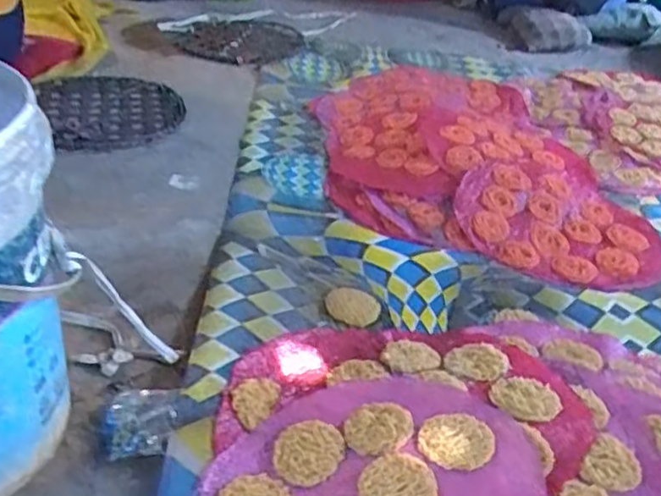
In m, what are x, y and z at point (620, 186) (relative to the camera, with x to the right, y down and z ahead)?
(0.564, -0.119, 1.306)

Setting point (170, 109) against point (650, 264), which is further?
point (170, 109)

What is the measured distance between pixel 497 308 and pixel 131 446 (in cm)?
53.2

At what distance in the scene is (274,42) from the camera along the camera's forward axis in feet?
5.963

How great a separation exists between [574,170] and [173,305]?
829 millimetres

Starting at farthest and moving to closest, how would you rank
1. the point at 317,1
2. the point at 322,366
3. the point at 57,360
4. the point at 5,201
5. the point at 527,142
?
the point at 317,1 > the point at 527,142 > the point at 322,366 > the point at 57,360 > the point at 5,201

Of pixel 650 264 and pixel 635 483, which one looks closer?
pixel 635 483

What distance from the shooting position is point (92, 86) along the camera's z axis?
4.744 feet

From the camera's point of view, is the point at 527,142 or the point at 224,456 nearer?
the point at 224,456

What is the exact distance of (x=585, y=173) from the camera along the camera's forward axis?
4.332ft

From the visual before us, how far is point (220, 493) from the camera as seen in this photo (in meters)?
0.669

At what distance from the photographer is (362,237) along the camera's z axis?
1080 millimetres

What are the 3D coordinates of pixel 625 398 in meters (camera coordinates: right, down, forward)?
(0.354, 0.180, 0.805)

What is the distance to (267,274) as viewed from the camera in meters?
0.992

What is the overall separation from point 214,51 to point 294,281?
3.193 feet

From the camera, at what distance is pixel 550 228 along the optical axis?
1143 millimetres

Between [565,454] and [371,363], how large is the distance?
0.249m

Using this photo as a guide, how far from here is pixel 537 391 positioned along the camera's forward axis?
2.551 feet

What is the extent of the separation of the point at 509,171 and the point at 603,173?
0.786 ft

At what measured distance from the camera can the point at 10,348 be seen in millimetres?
594

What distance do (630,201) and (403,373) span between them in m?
0.691

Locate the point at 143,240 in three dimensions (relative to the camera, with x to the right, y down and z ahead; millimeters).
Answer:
(-293, -11, 1066)

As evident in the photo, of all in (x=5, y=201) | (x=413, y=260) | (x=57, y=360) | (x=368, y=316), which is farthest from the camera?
(x=413, y=260)
